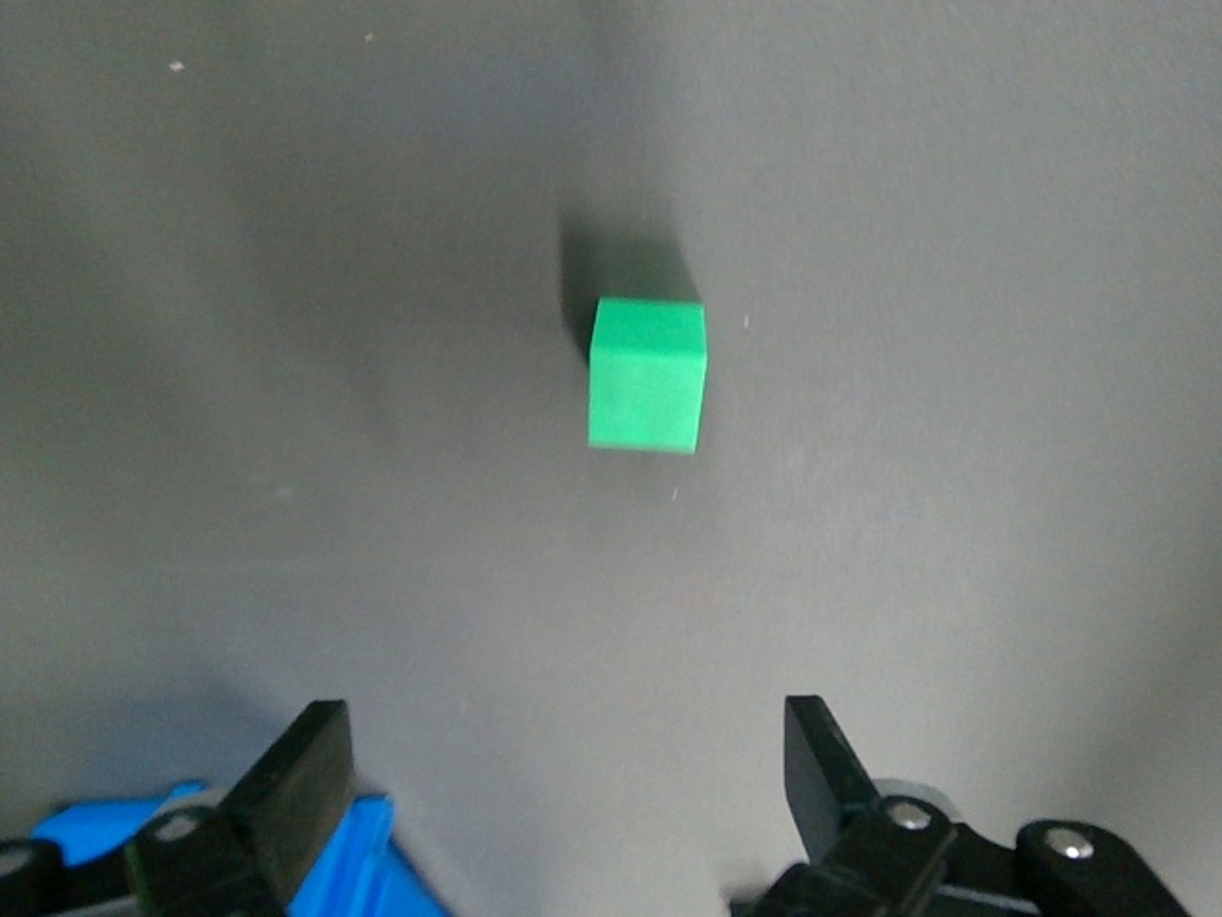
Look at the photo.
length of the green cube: 4.9 centimetres.
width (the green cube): 3.5 centimetres.
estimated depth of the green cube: 22.8 centimetres.
